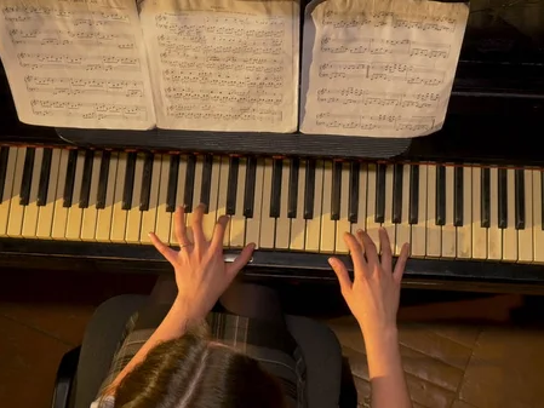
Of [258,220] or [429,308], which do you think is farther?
[429,308]

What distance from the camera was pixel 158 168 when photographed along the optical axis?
5.26ft

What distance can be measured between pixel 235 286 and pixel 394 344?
0.42 metres

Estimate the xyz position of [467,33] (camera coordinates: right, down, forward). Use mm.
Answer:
(361, -316, 1365)

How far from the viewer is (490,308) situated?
2213 mm

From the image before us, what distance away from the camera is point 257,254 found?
1.59 meters

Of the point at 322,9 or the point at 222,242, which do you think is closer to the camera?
the point at 322,9

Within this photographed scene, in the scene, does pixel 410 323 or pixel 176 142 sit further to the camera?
pixel 410 323

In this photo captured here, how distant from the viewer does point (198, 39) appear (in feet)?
4.14

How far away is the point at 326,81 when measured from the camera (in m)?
1.32

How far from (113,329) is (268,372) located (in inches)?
15.9

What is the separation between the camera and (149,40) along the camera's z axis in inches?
50.5

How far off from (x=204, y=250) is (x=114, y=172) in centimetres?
26

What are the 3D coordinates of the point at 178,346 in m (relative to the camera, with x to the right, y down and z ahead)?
(-0.16, 0.24, 1.26)

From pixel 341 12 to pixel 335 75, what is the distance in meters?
0.13

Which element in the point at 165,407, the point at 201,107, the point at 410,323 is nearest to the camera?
the point at 165,407

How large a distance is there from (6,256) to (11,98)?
0.35m

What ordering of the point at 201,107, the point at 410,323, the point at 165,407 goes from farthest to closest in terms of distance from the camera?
the point at 410,323 → the point at 201,107 → the point at 165,407

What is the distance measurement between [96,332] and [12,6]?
29.0 inches

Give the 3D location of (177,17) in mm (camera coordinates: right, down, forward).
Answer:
(-159, -315, 1237)

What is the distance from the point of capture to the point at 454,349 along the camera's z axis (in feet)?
7.16

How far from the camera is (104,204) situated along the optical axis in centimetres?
158

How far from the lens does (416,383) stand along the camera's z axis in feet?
7.06
